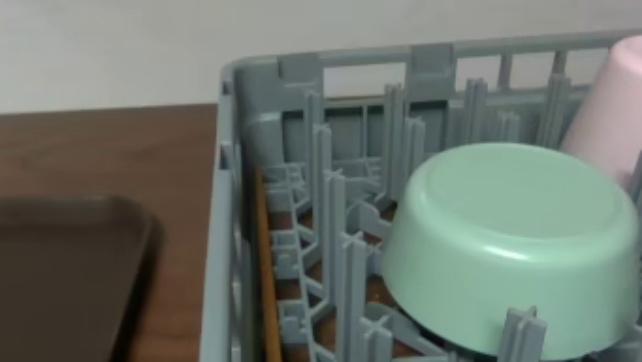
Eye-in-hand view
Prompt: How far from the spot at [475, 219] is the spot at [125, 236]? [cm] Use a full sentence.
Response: Going straight from the spot at [125, 236] to the spot at [475, 219] covers 25.1 centimetres.

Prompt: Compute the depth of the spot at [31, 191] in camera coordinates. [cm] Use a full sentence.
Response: The spot at [31, 191] sits 47.5 centimetres from the camera.

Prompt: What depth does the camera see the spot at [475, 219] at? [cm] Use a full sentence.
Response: The range from the camera to the spot at [475, 219] is 26.9 centimetres.

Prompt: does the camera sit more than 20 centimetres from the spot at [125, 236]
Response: Yep

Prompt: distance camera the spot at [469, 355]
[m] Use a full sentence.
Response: Seen from the camera, the spot at [469, 355] lies at a depth of 0.299 metres.

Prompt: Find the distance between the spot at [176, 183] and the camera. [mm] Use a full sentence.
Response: The spot at [176, 183] appears at a camera distance of 482 millimetres.

